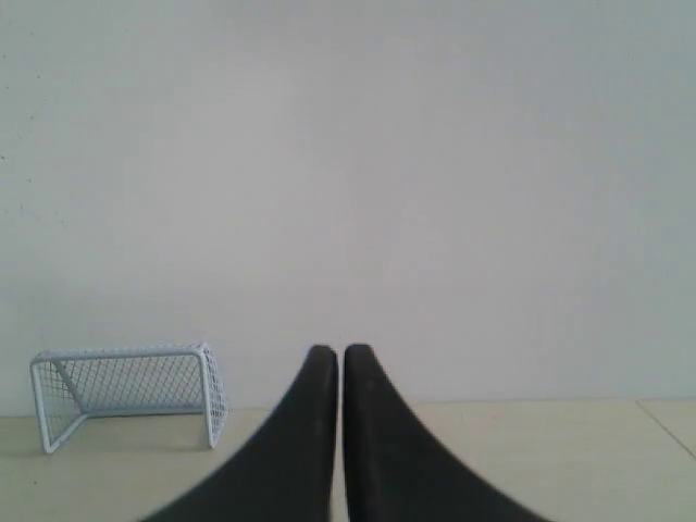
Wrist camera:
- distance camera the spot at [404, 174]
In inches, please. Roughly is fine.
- 25 in.
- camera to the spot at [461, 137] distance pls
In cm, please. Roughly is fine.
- 63 cm.
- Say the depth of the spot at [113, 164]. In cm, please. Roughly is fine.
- 65 cm.
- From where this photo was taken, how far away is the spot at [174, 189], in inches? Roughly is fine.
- 26 in.
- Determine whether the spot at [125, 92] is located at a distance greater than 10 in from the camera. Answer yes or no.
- Yes.
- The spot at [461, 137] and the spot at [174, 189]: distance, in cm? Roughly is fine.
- 35 cm.
